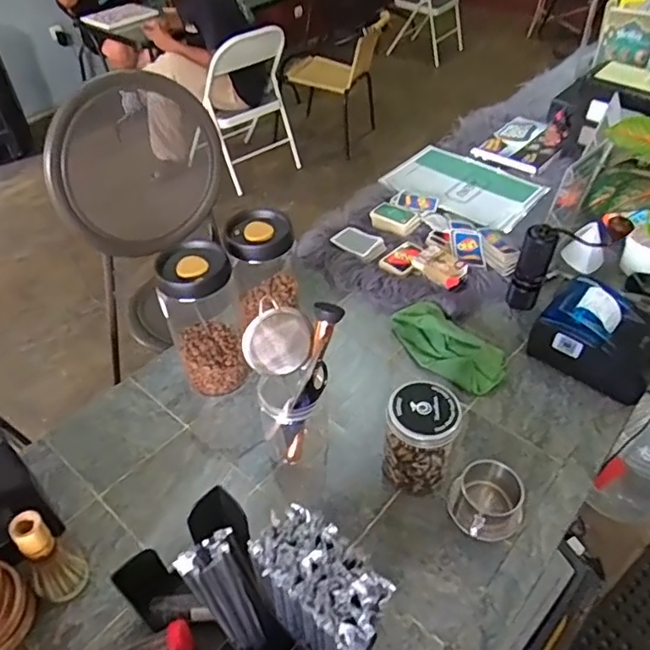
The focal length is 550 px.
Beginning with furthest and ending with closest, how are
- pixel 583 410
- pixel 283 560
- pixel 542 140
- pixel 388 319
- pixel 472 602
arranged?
pixel 542 140, pixel 388 319, pixel 583 410, pixel 472 602, pixel 283 560

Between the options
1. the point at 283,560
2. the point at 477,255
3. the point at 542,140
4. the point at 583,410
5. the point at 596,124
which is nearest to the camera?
the point at 283,560

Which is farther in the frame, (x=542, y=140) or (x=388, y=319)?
(x=542, y=140)

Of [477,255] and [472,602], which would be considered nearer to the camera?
[472,602]

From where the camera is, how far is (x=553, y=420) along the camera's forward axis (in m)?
0.825

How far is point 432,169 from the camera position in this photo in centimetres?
133.3

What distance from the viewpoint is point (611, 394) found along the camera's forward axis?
2.735 ft

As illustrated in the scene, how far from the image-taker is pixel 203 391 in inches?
33.83

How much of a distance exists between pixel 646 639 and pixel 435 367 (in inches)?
48.14

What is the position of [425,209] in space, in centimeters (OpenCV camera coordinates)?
(21.3, -24.5, 116.3)

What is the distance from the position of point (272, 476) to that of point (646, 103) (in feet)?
3.402

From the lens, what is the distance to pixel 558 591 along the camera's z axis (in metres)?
0.936

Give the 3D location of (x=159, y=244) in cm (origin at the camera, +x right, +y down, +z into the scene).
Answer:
(-41.6, -20.3, 137.9)

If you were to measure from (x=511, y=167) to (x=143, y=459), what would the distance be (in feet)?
3.491

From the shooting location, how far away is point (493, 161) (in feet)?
4.441

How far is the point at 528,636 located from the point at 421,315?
0.545 m

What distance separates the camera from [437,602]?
2.093 ft

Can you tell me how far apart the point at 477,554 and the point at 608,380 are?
1.141ft

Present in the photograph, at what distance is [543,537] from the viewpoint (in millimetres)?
683

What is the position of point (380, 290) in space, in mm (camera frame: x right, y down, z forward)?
(101, -63, 1001)

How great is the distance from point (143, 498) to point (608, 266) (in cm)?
97.1

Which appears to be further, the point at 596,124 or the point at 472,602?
the point at 596,124

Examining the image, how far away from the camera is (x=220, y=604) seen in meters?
0.479
